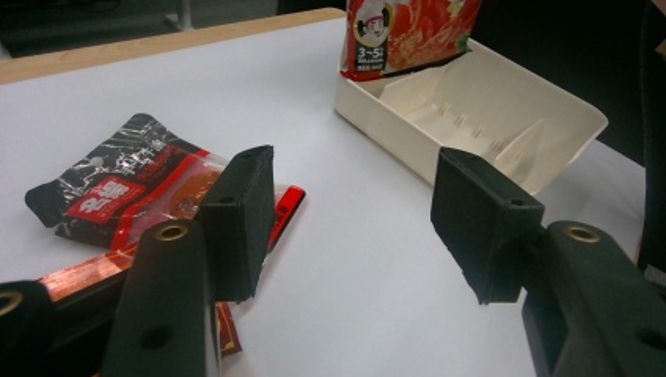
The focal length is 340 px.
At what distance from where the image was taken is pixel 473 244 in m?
0.088

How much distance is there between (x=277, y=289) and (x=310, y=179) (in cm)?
10.9

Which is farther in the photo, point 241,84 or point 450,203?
point 241,84

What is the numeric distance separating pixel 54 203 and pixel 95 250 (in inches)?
1.51

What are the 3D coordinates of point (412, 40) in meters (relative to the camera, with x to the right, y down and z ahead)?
(0.079, -0.147, 0.336)

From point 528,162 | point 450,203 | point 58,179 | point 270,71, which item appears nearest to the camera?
point 450,203

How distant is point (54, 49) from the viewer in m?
1.419

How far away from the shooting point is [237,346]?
0.195 metres

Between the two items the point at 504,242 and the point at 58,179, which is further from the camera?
the point at 58,179

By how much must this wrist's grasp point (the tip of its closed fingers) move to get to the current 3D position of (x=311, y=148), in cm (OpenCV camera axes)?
(-2.5, -3.5, 22.6)

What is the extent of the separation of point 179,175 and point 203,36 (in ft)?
0.948

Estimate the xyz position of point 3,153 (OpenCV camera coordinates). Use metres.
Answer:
(-0.245, -0.026, 0.252)

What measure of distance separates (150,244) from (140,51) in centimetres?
41.9

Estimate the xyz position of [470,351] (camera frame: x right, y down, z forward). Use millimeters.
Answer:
(93, 109, 228)

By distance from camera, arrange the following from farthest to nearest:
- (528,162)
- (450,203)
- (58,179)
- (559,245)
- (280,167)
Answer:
(528,162) → (280,167) → (58,179) → (450,203) → (559,245)

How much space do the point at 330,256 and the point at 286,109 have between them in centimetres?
18.5

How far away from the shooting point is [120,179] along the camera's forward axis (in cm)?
24.7

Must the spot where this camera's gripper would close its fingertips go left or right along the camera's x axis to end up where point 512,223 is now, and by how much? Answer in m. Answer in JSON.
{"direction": "right", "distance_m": 0.036}

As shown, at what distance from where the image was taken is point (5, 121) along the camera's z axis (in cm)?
27.3

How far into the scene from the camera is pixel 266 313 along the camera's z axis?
215 millimetres

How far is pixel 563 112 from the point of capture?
33.7 cm

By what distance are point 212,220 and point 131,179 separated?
21.2 centimetres

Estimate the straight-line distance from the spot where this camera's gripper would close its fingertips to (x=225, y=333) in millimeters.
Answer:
141

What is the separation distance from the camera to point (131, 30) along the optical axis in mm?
1648

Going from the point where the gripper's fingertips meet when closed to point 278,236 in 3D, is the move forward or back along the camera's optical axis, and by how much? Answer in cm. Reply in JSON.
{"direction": "forward", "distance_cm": 13.9}

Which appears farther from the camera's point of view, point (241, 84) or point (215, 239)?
point (241, 84)

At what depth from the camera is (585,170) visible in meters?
0.420
